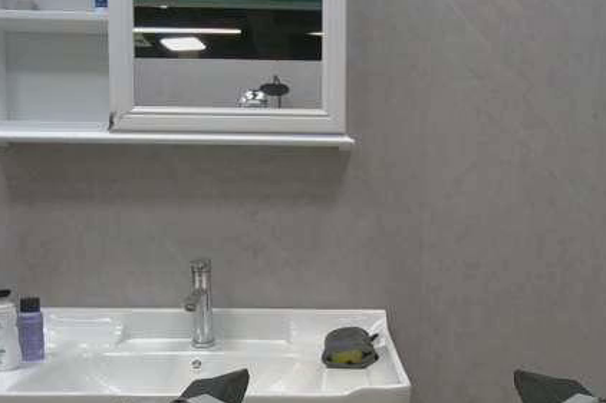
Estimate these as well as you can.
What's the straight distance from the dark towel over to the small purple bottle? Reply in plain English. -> Straight-line distance, the dark towel to the small purple bottle: 611 mm.
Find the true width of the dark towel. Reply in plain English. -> The span of the dark towel from edge to edge is 98 mm.
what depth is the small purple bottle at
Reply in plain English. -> From the lens, the small purple bottle is about 1060 mm away.
